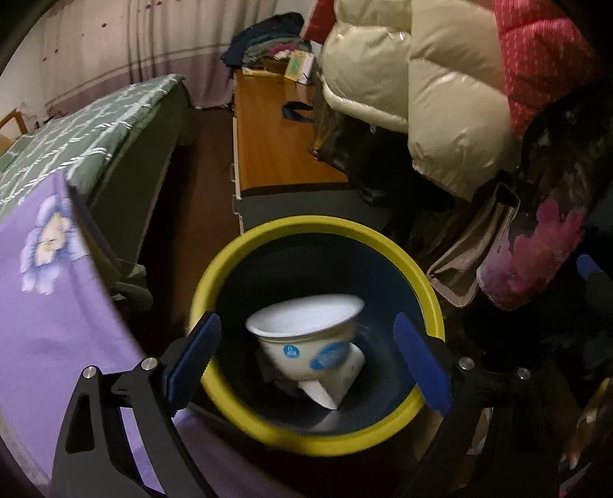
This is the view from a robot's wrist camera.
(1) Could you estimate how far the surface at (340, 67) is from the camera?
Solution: Around 8.7 in
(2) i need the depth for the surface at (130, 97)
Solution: Around 36.2 in
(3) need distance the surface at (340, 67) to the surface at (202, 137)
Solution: Around 77.7 in
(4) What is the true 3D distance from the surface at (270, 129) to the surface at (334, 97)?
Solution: Around 17.7 in
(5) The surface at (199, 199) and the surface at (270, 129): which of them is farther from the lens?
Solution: The surface at (199, 199)
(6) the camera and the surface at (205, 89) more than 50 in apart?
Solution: Yes
